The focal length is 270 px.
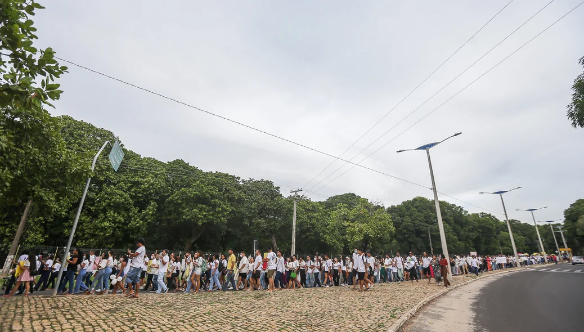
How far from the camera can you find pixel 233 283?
567 inches

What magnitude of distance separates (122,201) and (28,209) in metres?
6.07

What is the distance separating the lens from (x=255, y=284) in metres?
13.3

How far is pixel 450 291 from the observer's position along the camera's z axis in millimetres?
13562

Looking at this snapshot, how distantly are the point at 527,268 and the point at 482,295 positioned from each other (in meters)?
30.6

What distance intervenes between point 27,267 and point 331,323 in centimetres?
987

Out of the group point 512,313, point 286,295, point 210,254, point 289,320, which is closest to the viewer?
point 289,320

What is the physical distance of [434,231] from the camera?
5000 cm

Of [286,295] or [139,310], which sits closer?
[139,310]

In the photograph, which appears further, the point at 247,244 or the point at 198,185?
the point at 247,244

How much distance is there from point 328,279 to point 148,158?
2364 centimetres

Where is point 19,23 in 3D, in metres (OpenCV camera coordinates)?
(-3.81, -1.99, 3.85)

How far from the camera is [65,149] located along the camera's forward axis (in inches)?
344

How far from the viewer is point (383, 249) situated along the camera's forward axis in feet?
162

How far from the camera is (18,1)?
3896 millimetres

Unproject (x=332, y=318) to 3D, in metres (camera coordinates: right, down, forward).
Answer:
(1.04, 3.89, 7.02)

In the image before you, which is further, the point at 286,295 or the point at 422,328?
the point at 286,295

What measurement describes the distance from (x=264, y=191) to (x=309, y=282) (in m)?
20.2

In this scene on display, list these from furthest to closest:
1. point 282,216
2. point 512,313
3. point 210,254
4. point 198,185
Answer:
1. point 282,216
2. point 198,185
3. point 210,254
4. point 512,313

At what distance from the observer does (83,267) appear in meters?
11.1

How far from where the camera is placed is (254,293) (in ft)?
38.7

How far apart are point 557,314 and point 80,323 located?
12.4 m

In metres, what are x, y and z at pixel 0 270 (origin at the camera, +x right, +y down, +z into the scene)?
(-17.92, 6.41, 16.88)
